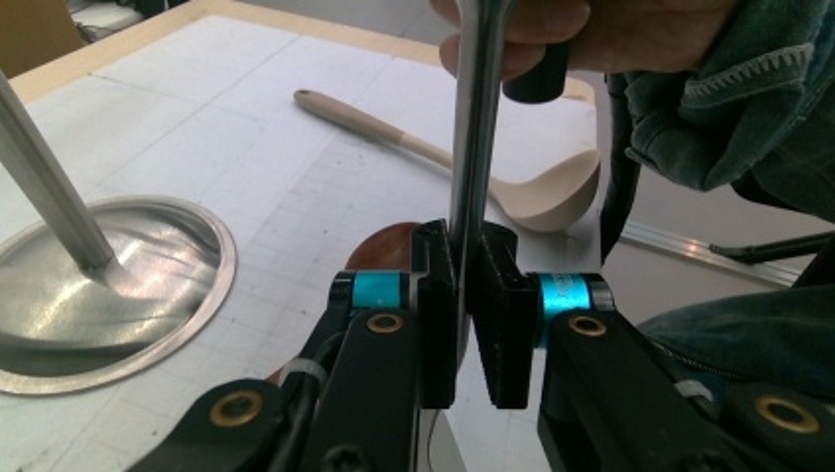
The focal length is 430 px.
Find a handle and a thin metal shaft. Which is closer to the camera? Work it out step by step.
Handle: at (538, 87), depth: about 16.8 cm
Thin metal shaft: at (26, 158), depth: about 19.1 cm
Compare the depths: 16.8 < 19.1
Closer to the camera: handle
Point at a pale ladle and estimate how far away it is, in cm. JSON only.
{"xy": [546, 201], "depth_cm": 31.6}
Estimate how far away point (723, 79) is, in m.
0.165
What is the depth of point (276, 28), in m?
0.539
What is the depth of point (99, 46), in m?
0.455
